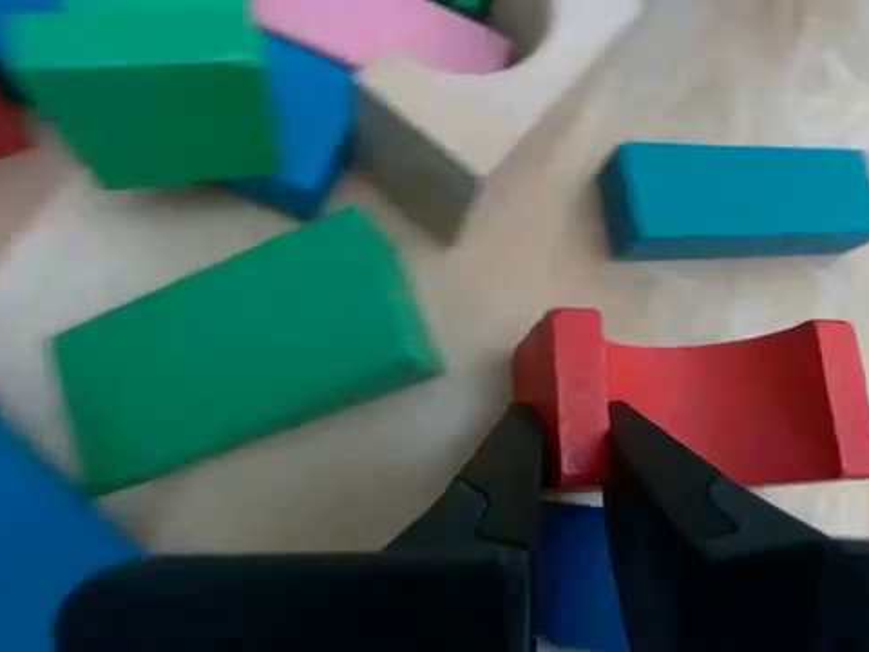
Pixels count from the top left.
(1) Which way should the camera pan to push the green bar seen at (x=236, y=348) out of the frame as quickly as possible: right or left? Answer in JSON.
Solution: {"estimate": "right"}
(2) Is the left half of the image free of the blue bar seen at (x=743, y=200)? Answer in JSON.
Solution: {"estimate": "yes"}
(3) If the photo were cut vertically halfway between the green bar seen at (x=236, y=348) and the red arch block seen at (x=705, y=402), would the red arch block seen at (x=705, y=402) be on the left or right piece? Answer in JSON.
Solution: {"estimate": "right"}
(4) After spinning the image a full circle, would the blue bar seen at (x=743, y=200) lie right or left of centre? Answer in JSON.
Solution: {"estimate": "right"}
(5) If you stood beside the camera facing the same way as the lens, which side is the red arch block seen at (x=705, y=402) on, left or right? Answer in JSON.
Solution: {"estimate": "right"}
